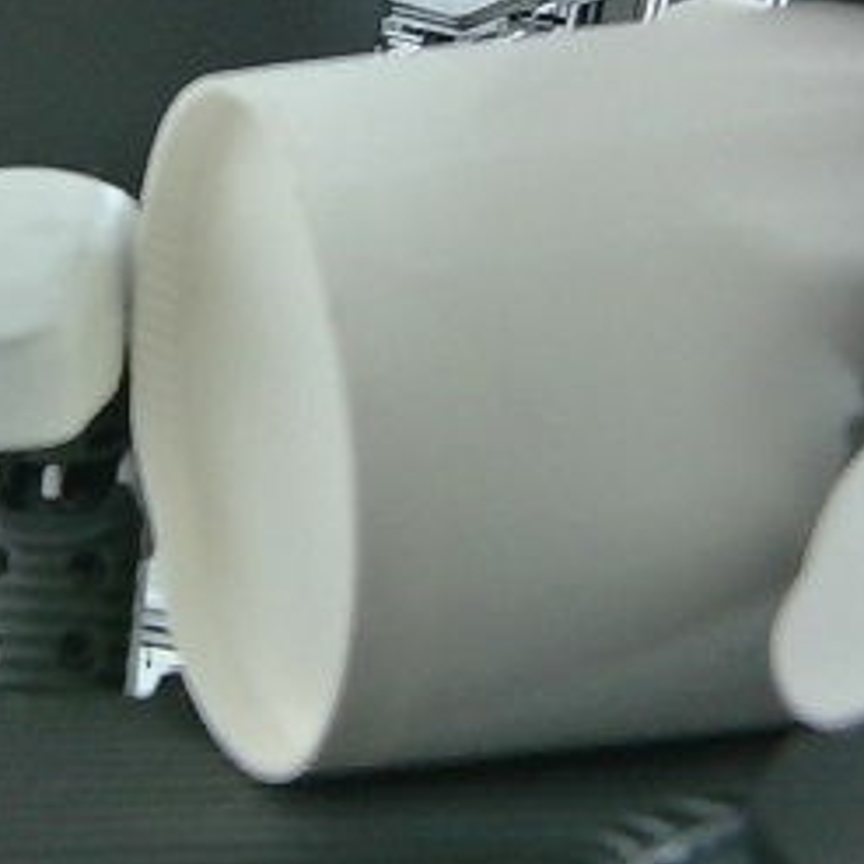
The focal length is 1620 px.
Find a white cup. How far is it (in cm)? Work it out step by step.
Pixel: (508, 327)
Endpoints: (555, 39), (632, 738)
Size in the image = sqrt((632 - 555)^2 + (738 - 39)^2) = 703 px
True size ≈ 5.1 cm
Depth = focal length * true size / size in the image = 1620 * 5.1 / 703 = 11.8 cm
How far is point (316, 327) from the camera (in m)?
0.111
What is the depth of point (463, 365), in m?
0.109
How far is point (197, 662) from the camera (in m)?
0.125
